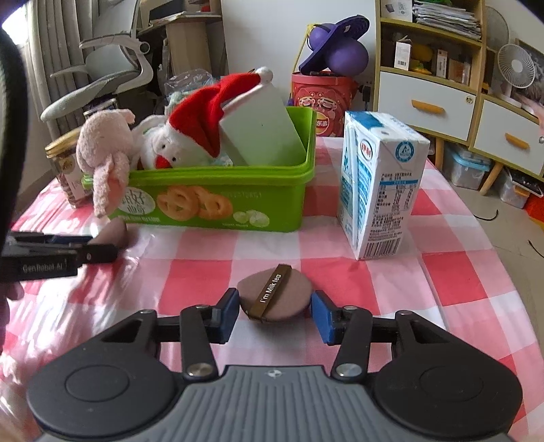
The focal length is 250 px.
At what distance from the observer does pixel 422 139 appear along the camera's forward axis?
0.435 ft

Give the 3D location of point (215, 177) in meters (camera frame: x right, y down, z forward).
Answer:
(-0.045, -0.045, 0.188)

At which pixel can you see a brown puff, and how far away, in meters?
(277, 298), 0.146 meters

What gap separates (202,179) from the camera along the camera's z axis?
0.627ft

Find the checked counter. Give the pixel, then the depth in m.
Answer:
(391,289), 0.174 m

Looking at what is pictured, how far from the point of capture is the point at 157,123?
0.238m

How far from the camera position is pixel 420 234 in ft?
0.707

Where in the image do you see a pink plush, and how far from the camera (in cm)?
[105,153], 18.7 cm

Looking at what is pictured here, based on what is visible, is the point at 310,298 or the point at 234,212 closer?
the point at 310,298

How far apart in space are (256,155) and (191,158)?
0.060m

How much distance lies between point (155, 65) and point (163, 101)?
21.5 centimetres

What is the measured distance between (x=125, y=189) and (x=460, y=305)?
297mm

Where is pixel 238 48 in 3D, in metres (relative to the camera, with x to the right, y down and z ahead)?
(-0.189, -0.980, 1.050)

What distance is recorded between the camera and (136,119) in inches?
56.48

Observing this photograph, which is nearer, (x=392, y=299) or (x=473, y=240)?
(x=392, y=299)

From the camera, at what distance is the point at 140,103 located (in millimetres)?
1402

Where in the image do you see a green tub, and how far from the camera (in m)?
[218, 201], 0.213 m

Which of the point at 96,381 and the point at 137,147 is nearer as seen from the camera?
the point at 96,381

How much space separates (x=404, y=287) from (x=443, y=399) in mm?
149

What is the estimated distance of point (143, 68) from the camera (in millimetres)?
854

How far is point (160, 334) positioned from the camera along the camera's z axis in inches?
3.32

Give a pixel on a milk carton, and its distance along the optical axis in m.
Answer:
(381, 184), 0.150 m

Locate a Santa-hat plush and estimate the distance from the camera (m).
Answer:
[190, 136], 0.192 m
